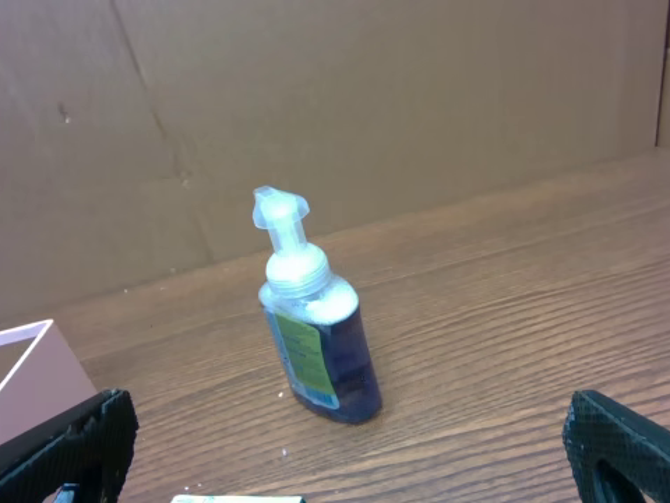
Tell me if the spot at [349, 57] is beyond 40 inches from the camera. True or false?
false
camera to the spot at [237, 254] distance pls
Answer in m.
0.636 metres or so.
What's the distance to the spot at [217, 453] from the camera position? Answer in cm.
The camera is 33.5 centimetres from the spot at [217, 453].
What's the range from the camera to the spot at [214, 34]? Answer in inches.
Approximately 20.2 inches.
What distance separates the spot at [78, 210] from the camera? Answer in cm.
Close to 57.8 centimetres.
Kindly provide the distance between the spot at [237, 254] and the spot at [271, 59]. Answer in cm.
I get 26.0 centimetres.
